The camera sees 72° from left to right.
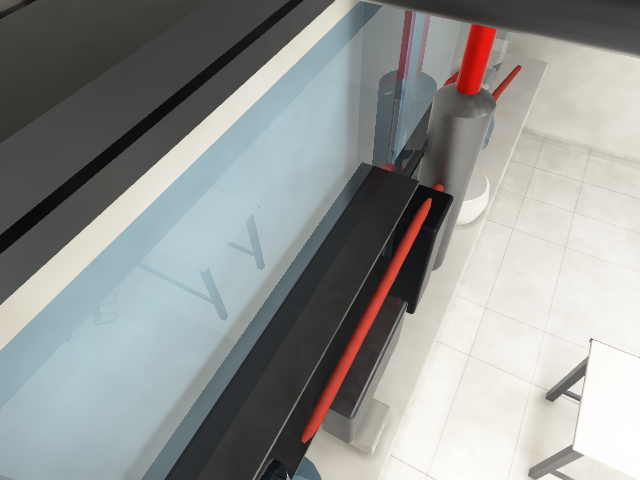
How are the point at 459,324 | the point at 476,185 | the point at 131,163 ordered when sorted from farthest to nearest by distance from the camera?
the point at 459,324 → the point at 476,185 → the point at 131,163

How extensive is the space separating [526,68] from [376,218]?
3.537 meters

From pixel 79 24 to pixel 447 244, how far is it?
90.71 inches

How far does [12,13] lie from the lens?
1.720 feet

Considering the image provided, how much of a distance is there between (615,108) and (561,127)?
0.551 metres

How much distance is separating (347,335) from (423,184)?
86.5 cm

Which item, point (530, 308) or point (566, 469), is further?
point (530, 308)

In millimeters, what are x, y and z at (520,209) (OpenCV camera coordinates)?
(2083, -317, 4546)

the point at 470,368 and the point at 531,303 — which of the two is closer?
the point at 470,368

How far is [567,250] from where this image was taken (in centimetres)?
421.0

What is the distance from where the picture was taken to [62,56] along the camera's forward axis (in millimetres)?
459

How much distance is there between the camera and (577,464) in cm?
308.1

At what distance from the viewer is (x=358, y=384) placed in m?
1.786

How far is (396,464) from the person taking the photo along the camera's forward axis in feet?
10.223

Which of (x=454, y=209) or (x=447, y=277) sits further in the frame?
(x=447, y=277)

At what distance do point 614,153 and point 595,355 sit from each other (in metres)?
3.309

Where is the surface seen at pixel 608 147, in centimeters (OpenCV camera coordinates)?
(327.3, -105.0, 496.4)

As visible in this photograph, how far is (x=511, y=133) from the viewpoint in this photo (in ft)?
11.836

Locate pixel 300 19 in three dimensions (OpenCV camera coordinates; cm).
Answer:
(-3.6, -40.4, 80.2)

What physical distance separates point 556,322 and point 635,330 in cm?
63.5

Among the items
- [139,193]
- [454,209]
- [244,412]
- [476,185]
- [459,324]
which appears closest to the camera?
[139,193]

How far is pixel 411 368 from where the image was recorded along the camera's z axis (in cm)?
241.5

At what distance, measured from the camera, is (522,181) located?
4.793 metres
